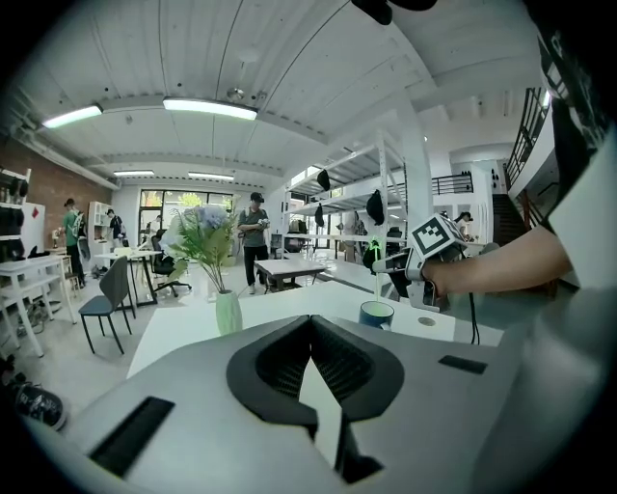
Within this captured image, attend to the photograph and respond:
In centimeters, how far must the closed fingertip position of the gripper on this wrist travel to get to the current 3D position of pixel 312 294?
62.7

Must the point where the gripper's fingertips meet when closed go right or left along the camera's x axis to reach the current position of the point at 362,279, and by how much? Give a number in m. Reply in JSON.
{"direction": "right", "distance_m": 0.619}

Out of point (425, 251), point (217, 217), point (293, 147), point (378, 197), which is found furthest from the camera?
point (293, 147)

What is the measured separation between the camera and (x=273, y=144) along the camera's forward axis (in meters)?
3.23

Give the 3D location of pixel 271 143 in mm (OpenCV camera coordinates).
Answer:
(-959, -2598, 3175)

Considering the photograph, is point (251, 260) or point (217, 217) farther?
point (251, 260)

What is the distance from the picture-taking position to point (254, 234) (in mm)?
2622

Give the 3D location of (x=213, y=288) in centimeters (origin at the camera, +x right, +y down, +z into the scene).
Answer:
(-205.0, 91.8, 273.1)

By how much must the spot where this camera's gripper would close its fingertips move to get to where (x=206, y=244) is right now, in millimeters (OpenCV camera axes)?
(-218, -57, 153)

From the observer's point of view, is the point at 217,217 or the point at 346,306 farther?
the point at 346,306

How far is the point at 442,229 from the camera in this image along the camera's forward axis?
7.55 inches

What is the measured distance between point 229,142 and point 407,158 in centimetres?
385.6

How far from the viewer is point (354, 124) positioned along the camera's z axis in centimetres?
217.7

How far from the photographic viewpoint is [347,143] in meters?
2.60

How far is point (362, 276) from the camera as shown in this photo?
1.74m

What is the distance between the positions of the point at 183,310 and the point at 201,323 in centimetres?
13.6

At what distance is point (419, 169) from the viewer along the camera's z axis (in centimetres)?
134.7

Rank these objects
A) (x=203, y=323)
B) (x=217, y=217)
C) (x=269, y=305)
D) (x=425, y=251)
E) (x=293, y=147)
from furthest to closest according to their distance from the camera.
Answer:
(x=293, y=147) → (x=269, y=305) → (x=203, y=323) → (x=217, y=217) → (x=425, y=251)

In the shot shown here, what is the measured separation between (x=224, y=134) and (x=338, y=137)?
2.59 metres

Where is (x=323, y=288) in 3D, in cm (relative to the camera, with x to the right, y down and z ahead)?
(7.7, 23.7, 78.4)

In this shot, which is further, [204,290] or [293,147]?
[293,147]

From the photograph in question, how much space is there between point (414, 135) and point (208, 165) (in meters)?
5.01

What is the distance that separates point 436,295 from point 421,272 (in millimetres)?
50

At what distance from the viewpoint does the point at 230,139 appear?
2.83 metres

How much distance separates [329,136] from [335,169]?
4.942 ft

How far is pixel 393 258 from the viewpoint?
294 millimetres

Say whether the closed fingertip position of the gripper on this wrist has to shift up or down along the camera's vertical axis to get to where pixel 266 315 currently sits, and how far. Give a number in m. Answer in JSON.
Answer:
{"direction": "down", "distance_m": 0.201}
